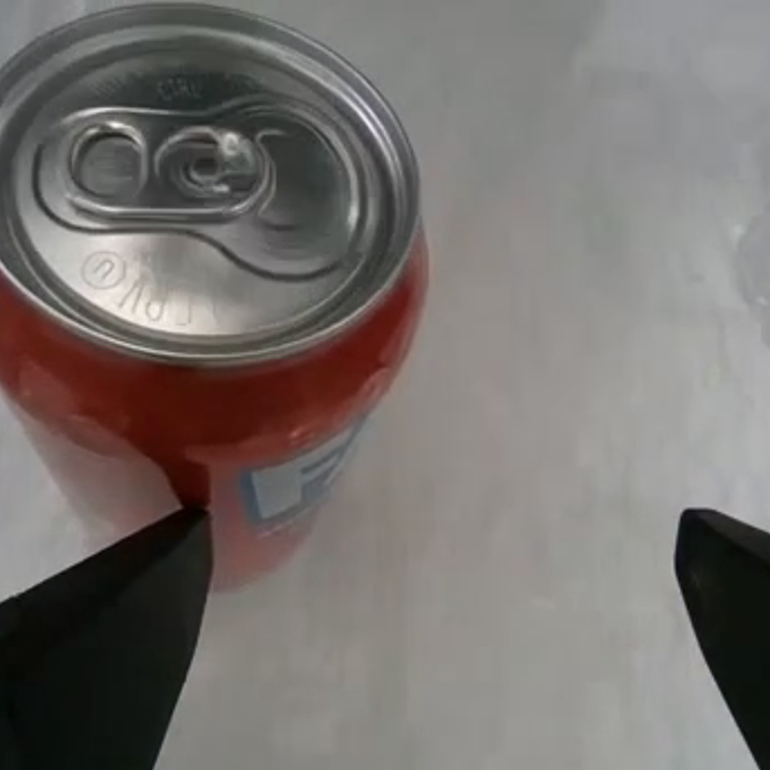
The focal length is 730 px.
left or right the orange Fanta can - left
